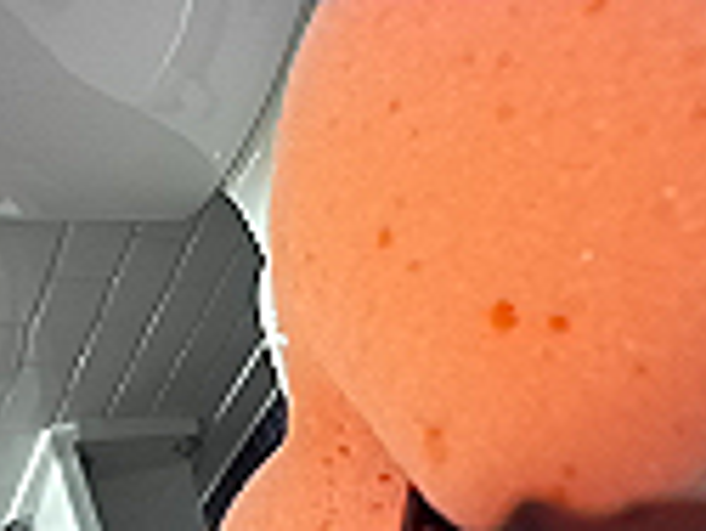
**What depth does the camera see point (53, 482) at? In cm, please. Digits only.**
78.6

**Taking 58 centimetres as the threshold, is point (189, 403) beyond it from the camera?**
Yes.

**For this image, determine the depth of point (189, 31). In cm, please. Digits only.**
37.3

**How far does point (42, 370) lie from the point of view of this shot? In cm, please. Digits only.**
73.5

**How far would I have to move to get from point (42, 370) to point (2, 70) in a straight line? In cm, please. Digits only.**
53.9

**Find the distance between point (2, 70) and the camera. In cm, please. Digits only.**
33.2

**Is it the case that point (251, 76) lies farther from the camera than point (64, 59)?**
Yes.

